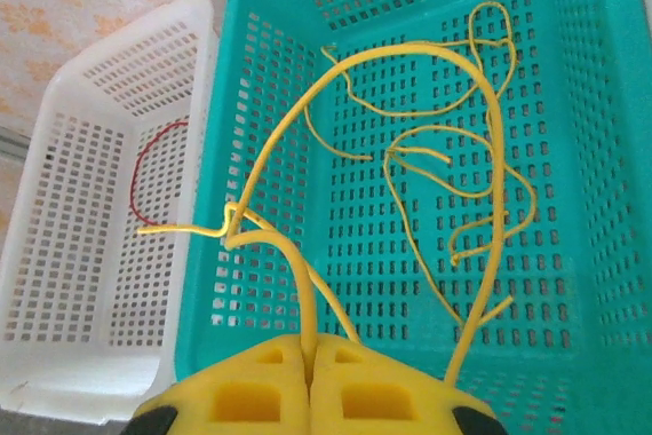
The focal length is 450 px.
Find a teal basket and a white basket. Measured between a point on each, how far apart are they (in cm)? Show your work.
Teal basket: at (572, 369), depth ≈ 24.9 cm
White basket: at (84, 318), depth ≈ 47.4 cm
Gap in the image plane ≈ 39.2 cm
Depth gap = 47.4 − 24.9 = 22.5 cm
Total distance = √(gap in the image plane² + depth gap²) = √(39.2² + 22.5²) = 45.2 cm
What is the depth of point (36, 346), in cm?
43.6
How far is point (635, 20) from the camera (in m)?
0.194
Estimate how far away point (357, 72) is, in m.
0.401
